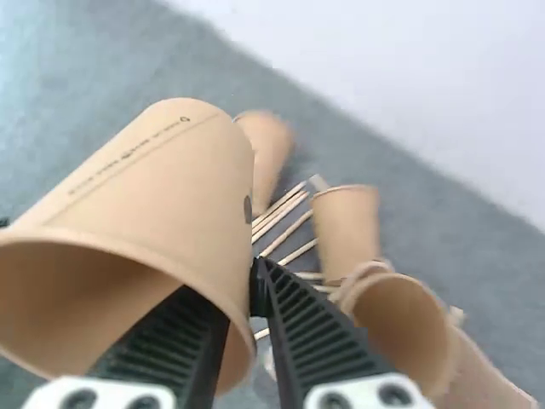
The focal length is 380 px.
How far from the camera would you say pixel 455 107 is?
0.467 meters

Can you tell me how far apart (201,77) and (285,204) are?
0.197 metres

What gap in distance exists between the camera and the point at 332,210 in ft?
1.277

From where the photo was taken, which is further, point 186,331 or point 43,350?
point 43,350

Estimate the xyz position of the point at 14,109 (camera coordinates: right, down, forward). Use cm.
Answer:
(-28.6, -10.3, 41.2)

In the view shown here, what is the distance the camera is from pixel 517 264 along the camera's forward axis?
0.463 m

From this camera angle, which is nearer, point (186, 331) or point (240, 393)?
point (186, 331)

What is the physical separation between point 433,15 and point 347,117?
5.96 inches

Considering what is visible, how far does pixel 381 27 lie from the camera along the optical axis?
0.440m

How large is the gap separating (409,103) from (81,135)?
391 mm

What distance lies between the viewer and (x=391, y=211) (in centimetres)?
45.8

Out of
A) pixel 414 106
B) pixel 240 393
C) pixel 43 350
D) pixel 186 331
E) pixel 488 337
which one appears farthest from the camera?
pixel 414 106

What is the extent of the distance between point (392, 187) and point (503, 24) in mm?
200

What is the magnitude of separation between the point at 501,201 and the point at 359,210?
0.782ft

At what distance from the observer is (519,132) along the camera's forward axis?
17.67 inches

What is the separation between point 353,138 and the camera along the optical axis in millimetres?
495

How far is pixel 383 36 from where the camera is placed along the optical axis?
445mm

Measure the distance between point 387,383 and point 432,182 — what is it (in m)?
0.450

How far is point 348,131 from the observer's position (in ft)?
1.634

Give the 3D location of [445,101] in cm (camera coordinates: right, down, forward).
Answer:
(20.0, -12.5, 46.8)

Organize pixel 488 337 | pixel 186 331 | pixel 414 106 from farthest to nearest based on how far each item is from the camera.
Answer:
pixel 414 106 > pixel 488 337 > pixel 186 331

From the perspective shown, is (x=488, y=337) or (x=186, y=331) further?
(x=488, y=337)

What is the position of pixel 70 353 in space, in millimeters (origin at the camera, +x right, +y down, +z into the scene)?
(-72, 51, 132)
